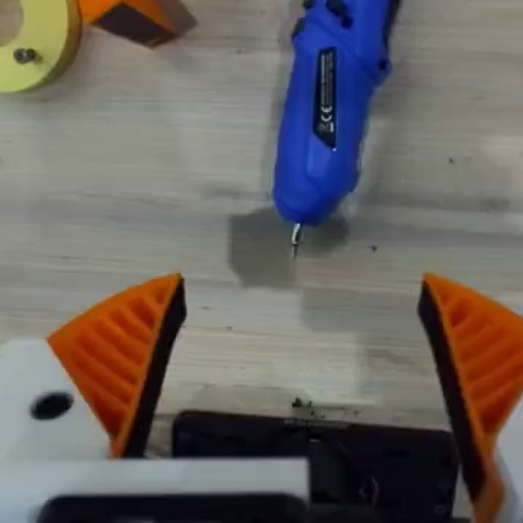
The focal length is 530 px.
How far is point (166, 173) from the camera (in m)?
0.34
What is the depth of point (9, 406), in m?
0.12
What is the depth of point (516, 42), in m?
0.31
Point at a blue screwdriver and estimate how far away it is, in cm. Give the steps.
Position in the image: (340, 73)
Edges: (282, 119), (364, 131)
Apparent size = sqrt((364 - 282)^2 + (131 - 119)^2) = 83 px
Real size: about 4.6 cm
Distance = focal length * real size / apparent size = 530 * 4.6 / 83 = 29.4 cm
